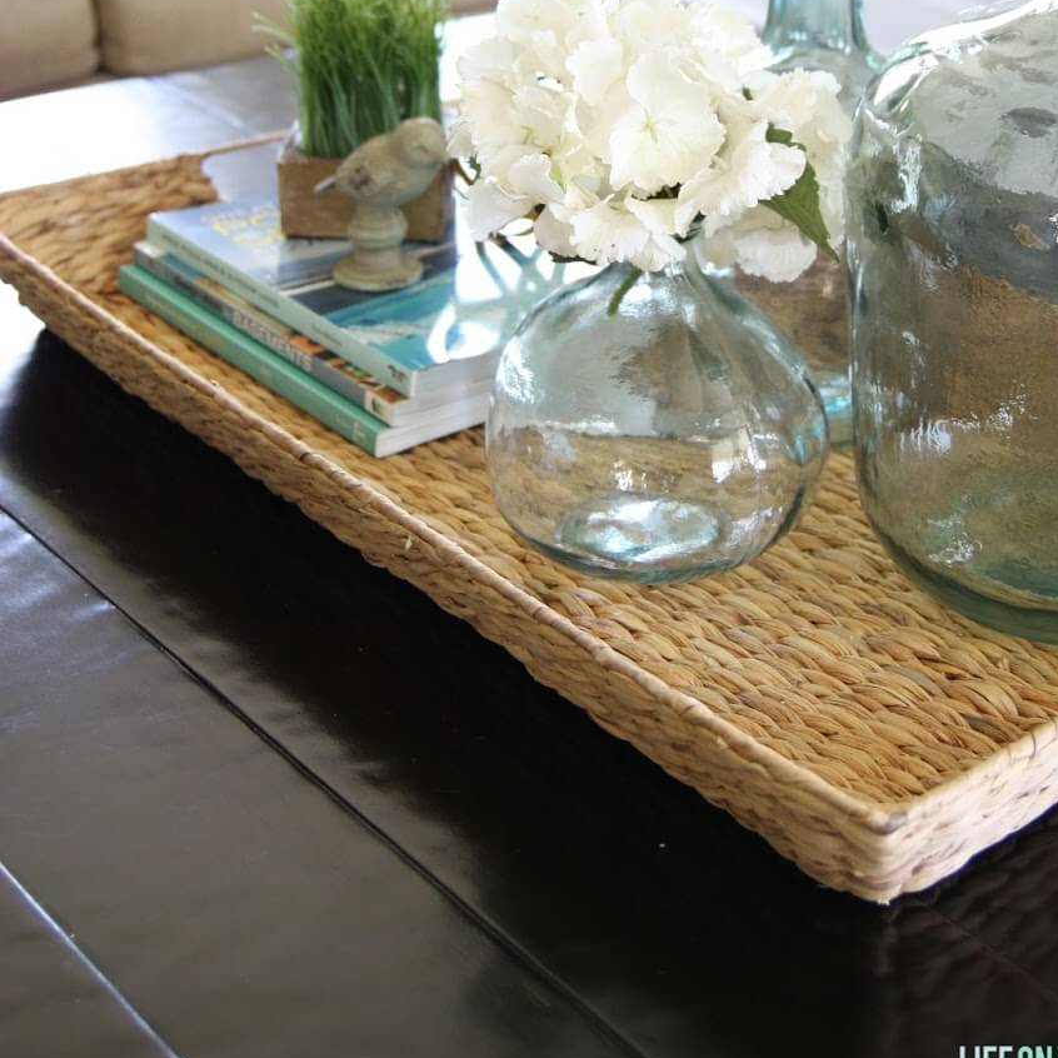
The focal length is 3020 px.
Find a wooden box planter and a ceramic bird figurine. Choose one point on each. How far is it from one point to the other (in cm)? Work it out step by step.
Wooden box planter: pixel (339, 206), depth ≈ 177.6 cm
Ceramic bird figurine: pixel (385, 203), depth ≈ 173.4 cm
Offset across the image ≈ 3.1 cm
Depth offset = 177.6 − 173.4 = 4.2 cm
Distance = √(offset across the image² + depth offset²) = √(3.1² + 4.2²) = 5.2 cm
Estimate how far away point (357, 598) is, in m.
1.518
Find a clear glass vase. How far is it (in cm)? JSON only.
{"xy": [843, 56], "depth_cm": 162.9}
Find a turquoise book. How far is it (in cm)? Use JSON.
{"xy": [369, 323], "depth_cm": 166.7}
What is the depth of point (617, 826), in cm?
136.8
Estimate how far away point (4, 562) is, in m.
1.535
